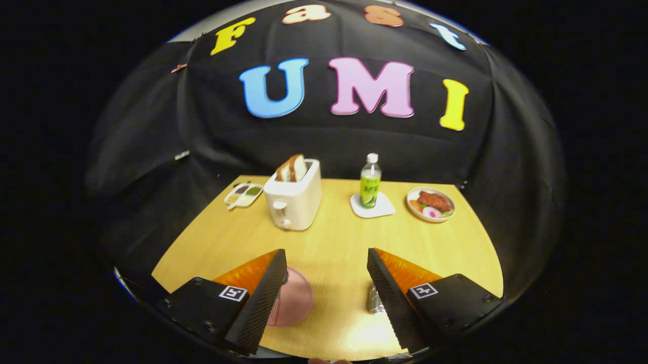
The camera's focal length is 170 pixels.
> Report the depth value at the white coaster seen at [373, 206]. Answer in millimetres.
About 554 millimetres.
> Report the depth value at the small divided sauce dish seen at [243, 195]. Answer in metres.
Looks like 0.696 metres.
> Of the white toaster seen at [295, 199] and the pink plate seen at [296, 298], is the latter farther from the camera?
no
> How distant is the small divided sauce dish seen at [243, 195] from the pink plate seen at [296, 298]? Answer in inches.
That's roughly 22.5 inches.
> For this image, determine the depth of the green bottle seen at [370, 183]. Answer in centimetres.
49.1 centimetres from the camera.
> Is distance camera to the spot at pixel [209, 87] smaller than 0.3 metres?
no
